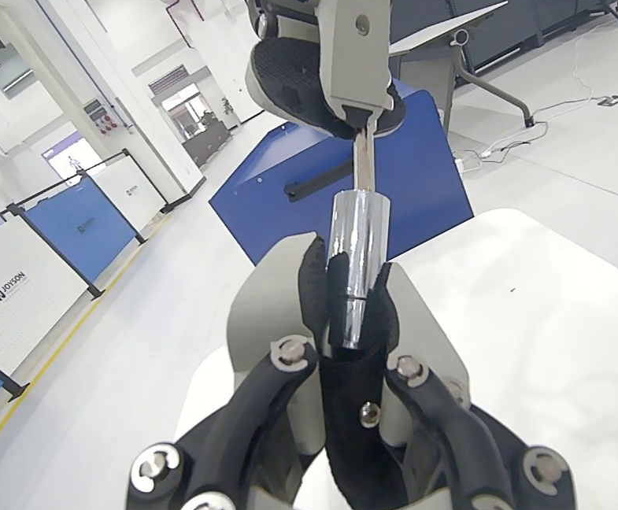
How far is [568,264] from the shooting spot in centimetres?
40.8

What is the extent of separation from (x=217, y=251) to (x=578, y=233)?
272.8cm

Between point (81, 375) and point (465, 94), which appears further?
point (465, 94)

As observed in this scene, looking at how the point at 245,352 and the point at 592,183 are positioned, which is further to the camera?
the point at 592,183

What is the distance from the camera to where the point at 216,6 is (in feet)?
21.88

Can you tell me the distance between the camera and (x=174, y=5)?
6.71 meters

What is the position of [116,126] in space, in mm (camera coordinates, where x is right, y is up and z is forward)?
(-2706, 1816, 5658)

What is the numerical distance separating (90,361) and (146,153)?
4096 mm

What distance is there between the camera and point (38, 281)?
369.8 centimetres

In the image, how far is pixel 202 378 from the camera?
63.0cm

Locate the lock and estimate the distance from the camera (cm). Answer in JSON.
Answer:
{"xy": [353, 244], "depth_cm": 12.1}

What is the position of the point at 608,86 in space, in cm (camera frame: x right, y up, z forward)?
(190.3, 109.3, 218.4)

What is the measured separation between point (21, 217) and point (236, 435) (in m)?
4.74

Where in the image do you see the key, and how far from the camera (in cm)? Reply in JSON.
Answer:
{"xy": [365, 156], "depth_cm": 13.8}

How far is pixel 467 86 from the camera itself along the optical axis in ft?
12.32

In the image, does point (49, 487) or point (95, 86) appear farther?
point (95, 86)

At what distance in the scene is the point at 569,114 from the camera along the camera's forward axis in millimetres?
2159

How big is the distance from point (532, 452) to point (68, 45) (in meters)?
6.06

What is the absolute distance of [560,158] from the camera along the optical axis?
1.81 m
